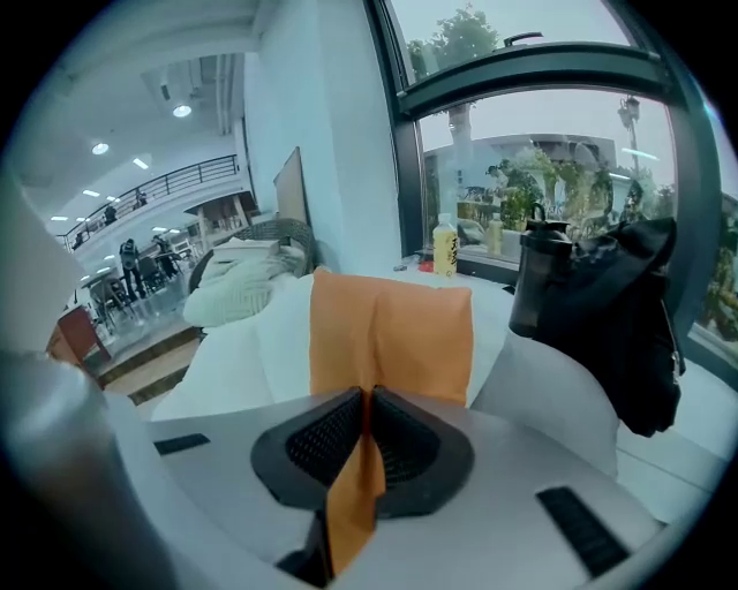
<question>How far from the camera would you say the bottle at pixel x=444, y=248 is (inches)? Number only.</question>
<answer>15.9</answer>
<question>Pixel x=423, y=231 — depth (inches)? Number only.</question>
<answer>27.9</answer>
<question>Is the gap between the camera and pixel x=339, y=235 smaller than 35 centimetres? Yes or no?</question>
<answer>no</answer>
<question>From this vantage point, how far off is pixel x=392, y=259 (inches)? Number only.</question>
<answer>26.9</answer>
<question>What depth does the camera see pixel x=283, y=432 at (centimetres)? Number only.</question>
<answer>5.1</answer>
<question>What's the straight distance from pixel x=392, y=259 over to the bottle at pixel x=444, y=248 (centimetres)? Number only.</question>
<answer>29.8</answer>
